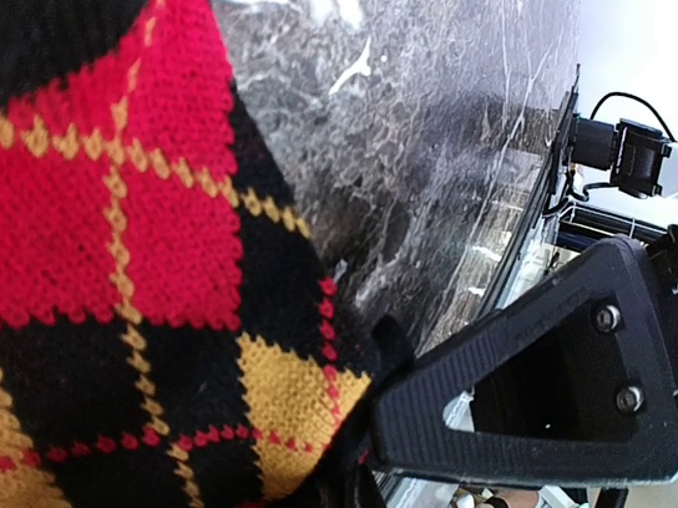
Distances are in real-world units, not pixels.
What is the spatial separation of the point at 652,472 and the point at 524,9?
220 millimetres

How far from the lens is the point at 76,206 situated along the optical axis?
0.042 meters

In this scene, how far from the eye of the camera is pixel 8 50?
0.031 metres

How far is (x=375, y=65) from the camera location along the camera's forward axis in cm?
8.8

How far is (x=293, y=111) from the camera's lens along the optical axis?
0.071 meters

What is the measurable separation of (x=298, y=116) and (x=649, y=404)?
4.18 inches

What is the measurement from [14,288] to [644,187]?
1.839 feet

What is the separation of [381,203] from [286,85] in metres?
0.048

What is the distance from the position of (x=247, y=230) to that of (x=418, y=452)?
0.057 m

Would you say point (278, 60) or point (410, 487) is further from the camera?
point (410, 487)

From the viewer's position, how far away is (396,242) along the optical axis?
4.84 inches

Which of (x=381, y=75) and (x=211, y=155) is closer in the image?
(x=211, y=155)

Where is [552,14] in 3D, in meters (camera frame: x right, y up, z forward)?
(0.172, 0.192, 0.277)

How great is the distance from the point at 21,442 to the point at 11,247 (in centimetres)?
2.6

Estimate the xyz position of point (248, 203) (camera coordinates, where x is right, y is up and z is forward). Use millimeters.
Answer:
(-13, 7, 60)

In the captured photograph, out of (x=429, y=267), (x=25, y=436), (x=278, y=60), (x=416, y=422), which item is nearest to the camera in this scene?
(x=25, y=436)

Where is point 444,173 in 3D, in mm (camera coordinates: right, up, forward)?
(36, 27, 142)

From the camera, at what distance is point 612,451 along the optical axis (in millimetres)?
83

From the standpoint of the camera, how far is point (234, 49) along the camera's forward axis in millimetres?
56

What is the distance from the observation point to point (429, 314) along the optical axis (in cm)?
17.1

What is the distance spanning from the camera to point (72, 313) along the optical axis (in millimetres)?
44

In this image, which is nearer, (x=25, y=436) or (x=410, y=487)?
(x=25, y=436)

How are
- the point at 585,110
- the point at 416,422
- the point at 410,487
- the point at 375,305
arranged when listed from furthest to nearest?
the point at 585,110 > the point at 410,487 > the point at 375,305 > the point at 416,422
